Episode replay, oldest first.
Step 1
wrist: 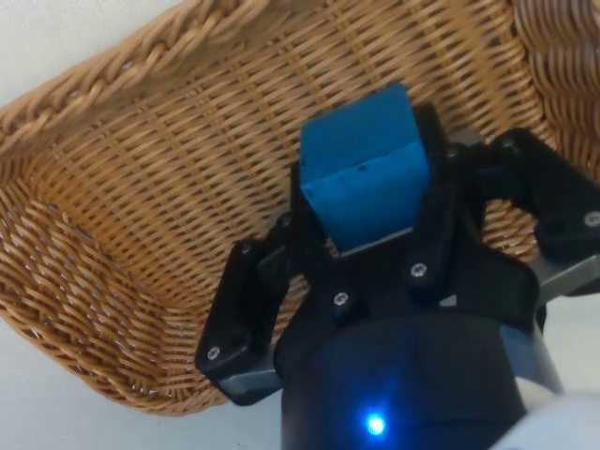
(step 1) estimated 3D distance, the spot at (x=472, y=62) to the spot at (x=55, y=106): 17.2cm.
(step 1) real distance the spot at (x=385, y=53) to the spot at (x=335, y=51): 2.2cm.
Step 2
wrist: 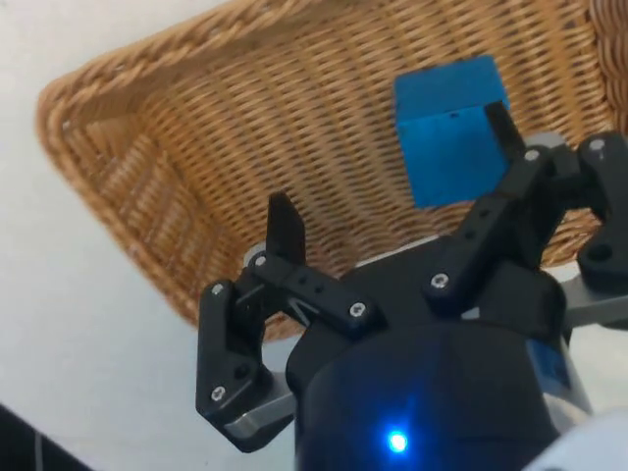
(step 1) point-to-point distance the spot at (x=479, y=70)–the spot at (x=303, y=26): 8.0cm.
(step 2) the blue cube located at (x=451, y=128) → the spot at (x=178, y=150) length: 16.7cm.
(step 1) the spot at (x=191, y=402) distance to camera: 32.6cm.
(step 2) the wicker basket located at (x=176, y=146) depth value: 35.3cm.
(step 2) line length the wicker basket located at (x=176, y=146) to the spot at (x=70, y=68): 7.0cm.
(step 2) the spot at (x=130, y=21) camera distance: 31.7cm.
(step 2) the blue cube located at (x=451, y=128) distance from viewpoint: 26.7cm.
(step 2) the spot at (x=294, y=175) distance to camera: 36.0cm.
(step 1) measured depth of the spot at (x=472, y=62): 25.1cm.
